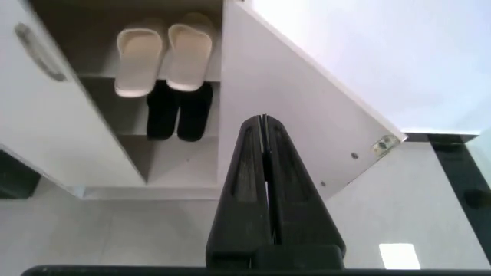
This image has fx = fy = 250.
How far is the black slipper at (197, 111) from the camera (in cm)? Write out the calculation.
Real size ≈ 8.5 cm
Endpoints: (180, 111), (208, 112)
Size in the image = √((208 - 180)² + (112 - 111)²) = 28 px
Distance from the camera = focal length · real size / size in the image = 250 · 8.5 / 28 = 75.9 cm
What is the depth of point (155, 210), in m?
1.063
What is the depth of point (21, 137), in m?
0.603
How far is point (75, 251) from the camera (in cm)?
95.7
